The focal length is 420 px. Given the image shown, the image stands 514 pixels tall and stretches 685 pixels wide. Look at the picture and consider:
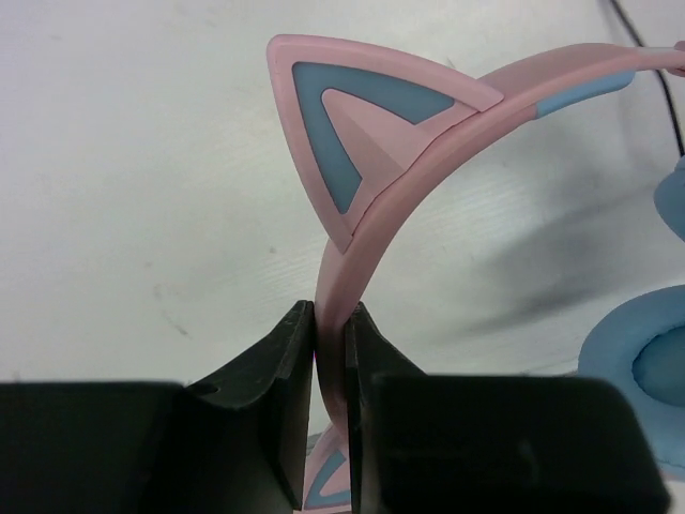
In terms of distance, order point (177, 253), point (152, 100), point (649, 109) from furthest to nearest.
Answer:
point (177, 253) > point (152, 100) > point (649, 109)

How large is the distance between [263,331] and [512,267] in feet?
0.58

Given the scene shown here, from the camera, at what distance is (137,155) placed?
0.909ft

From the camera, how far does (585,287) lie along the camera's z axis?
27.1cm

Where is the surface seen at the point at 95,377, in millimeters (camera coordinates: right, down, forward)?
(-202, 93, 334)

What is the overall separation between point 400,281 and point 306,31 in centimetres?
16.5

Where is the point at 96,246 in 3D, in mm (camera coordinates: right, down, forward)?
(-180, -11, 300)

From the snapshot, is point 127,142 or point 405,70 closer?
point 405,70

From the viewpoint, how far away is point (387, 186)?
4.15 inches

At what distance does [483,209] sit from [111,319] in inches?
11.07

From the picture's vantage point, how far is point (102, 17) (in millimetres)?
254

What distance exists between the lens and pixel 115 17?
0.25m

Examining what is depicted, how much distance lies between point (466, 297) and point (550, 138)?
11.1cm

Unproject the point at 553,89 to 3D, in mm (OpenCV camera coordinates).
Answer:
(51, -42, 101)

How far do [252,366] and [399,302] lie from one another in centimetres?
20.9

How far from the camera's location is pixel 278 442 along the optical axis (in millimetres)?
74

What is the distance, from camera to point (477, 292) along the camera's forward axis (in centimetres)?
28.0

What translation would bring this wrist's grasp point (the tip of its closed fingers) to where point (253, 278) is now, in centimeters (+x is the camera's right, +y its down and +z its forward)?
(-5.9, -0.5, 14.5)

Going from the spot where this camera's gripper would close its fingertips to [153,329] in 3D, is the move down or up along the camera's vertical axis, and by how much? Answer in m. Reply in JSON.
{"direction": "down", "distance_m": 0.034}

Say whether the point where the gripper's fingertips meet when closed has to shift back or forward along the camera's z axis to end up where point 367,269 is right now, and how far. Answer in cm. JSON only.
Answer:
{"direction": "back", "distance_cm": 3.4}

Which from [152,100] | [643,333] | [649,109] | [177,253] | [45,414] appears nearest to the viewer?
[45,414]

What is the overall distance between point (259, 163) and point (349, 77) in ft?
0.61

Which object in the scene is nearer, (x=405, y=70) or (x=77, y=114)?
(x=405, y=70)

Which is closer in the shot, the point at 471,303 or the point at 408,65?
the point at 408,65

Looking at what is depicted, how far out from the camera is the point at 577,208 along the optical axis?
10.15 inches

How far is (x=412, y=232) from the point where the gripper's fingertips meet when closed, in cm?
13.8

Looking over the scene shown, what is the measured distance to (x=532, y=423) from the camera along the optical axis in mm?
32
